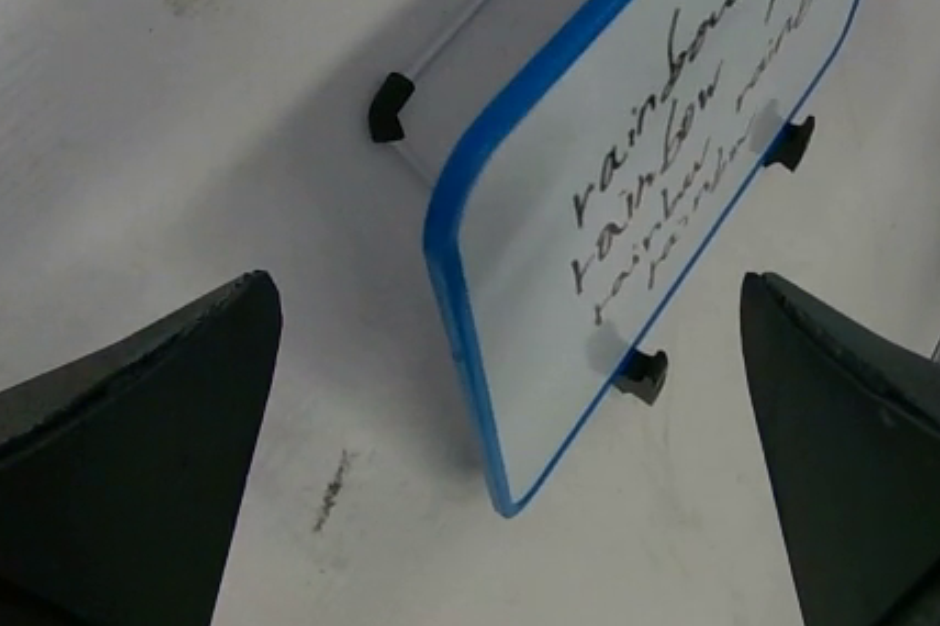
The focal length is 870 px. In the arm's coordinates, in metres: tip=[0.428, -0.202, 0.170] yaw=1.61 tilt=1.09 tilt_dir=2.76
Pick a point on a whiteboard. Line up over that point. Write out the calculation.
Whiteboard: pixel (580, 196)
Going straight down, the gripper lands at: (448, 289)
Gap right in the image ≈ 0.047 m
Gap up in the image ≈ 0.020 m
Image right, in the arm's axes = (cos(yaw), sin(yaw)) = (cos(1.61), sin(1.61)) = (-0.039, 0.999)
Image up, in the arm's axes = (-sin(yaw), cos(yaw)) = (-0.999, -0.039)
Move = gap right · image right + gap up · image up = 0.047 · (-0.039, 0.999) + 0.020 · (-0.999, -0.039) = (-0.022, 0.046) m
Goal = tip + move = (0.428, -0.202) + (-0.022, 0.046) = (0.406, -0.156) m
Length of the move = √((-0.022)² + 0.046²) = 0.051 m
Already lined up (within 0.02 m)? 0.051 ≥ 0.02, so no
